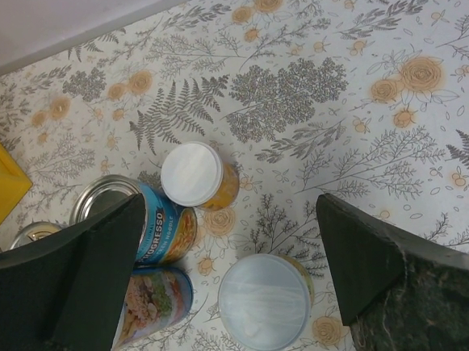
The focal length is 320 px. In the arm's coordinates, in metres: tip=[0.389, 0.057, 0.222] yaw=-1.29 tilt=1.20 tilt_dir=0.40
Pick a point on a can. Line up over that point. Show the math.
Can: at (168, 236)
Spot straight below the gripper: (292, 235)
Gap right in the image ≈ -0.113 m
Gap up in the image ≈ -0.004 m
Image right, in the arm's axes = (cos(yaw), sin(yaw)) = (cos(-1.29), sin(-1.29)) = (0.277, -0.961)
Image up, in the arm's axes = (-sin(yaw), cos(yaw)) = (0.961, 0.277)
Move = gap right × image right + gap up × image up = -0.113 × (0.277, -0.961) + (-0.004) × (0.961, 0.277) = (-0.035, 0.107) m
New position = tip + move = (0.389, 0.057) + (-0.035, 0.107) = (0.354, 0.164) m
Distance to move = √((-0.035)² + 0.107²) = 0.113 m
Lined up to begin with (within 0.02 m)? 0.113 ≥ 0.02, so no
